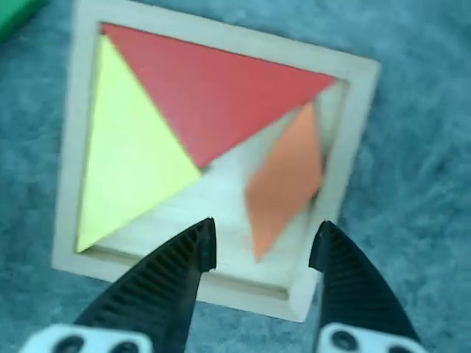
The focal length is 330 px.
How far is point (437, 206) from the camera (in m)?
0.153
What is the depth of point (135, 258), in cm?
16.0
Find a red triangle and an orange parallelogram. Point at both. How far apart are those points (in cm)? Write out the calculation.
Red triangle: pixel (214, 95), depth ~ 13.9 cm
Orange parallelogram: pixel (286, 176), depth ~ 14.9 cm
Offset across the image ~ 4.6 cm
Depth offset = 14.9 - 13.9 = 1.0 cm
Straight-line distance = sqrt(offset across the image**2 + depth offset**2) = sqrt(4.6**2 + 1.0**2) = 4.7 cm
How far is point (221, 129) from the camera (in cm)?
14.2
